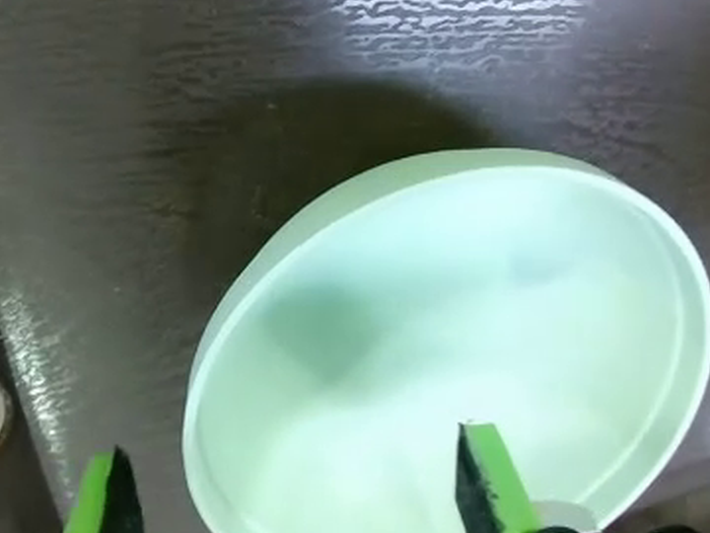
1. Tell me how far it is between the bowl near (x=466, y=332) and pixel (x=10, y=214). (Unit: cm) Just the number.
11.4
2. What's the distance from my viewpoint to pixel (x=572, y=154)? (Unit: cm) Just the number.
19.2
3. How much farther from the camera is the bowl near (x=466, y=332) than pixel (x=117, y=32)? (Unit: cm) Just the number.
3.4
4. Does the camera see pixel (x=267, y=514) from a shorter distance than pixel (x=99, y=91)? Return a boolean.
False
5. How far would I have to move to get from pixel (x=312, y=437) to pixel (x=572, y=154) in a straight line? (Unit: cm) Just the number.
10.3
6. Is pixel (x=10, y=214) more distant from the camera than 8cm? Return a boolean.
True
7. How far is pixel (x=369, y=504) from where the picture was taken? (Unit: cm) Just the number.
17.5
